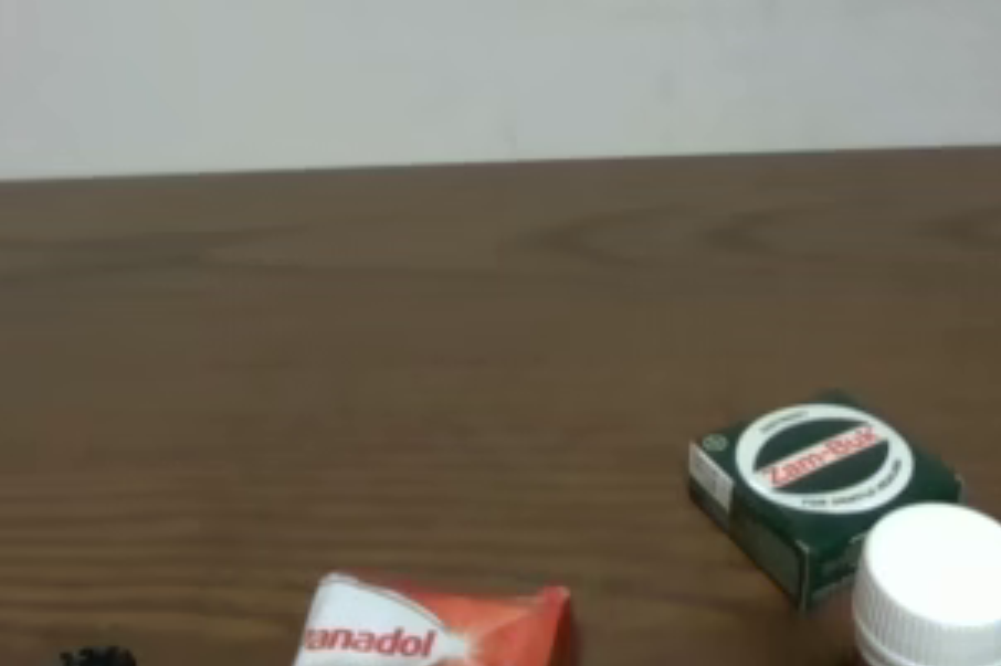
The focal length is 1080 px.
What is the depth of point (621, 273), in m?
0.51
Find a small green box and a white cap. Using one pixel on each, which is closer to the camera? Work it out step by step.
Small green box: pixel (803, 475), depth ~ 34.0 cm
White cap: pixel (942, 594), depth ~ 18.2 cm
Depths: 18.2 < 34.0
Answer: white cap
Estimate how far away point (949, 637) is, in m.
0.18
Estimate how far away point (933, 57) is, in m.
0.59
